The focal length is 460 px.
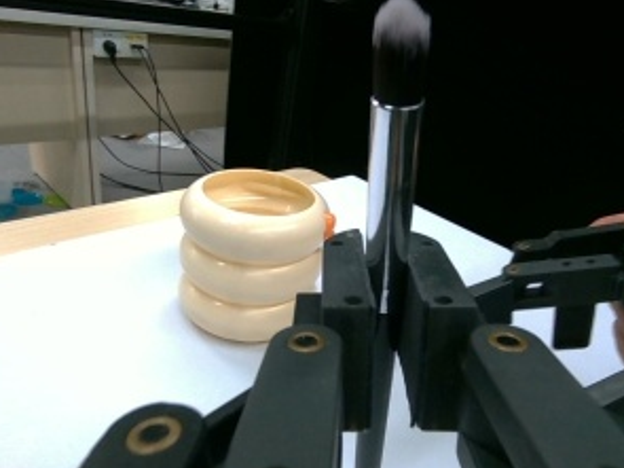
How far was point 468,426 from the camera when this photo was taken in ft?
0.24

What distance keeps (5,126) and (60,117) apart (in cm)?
15.4

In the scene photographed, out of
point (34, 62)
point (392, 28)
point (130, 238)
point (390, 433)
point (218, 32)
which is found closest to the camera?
point (392, 28)

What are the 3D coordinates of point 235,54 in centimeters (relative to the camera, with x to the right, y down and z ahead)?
(-22.8, -54.6, 140.4)

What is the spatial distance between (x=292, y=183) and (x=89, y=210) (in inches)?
10.85

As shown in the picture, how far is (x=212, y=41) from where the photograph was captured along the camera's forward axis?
1.73 metres

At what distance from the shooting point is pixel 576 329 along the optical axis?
0.705 feet

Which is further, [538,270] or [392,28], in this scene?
[538,270]

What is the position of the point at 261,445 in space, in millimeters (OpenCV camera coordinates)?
(-5, 23, 50)

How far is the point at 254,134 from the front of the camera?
154.0cm

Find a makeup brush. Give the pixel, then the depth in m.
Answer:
[394,142], 0.080 m

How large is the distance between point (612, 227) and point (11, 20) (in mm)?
1569

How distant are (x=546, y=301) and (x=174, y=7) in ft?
3.83

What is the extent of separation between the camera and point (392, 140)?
7.9 cm

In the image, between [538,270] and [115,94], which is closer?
[538,270]

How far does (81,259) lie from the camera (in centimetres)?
38.7

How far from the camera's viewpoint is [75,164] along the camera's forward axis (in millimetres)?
1679

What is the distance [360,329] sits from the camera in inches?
3.02
